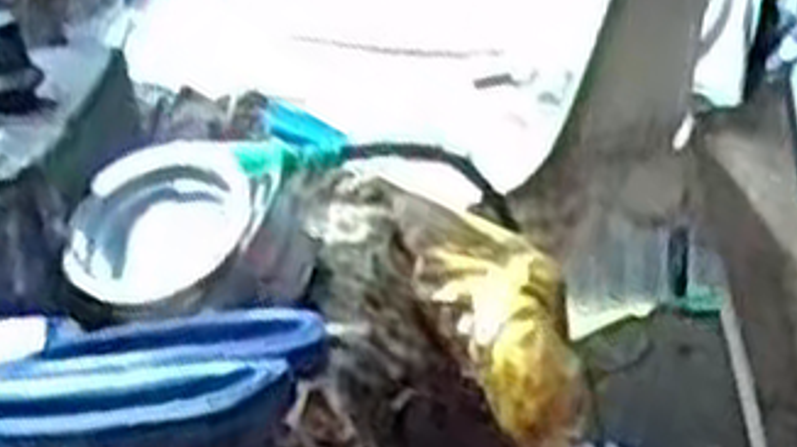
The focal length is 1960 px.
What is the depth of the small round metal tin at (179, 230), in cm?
48.2
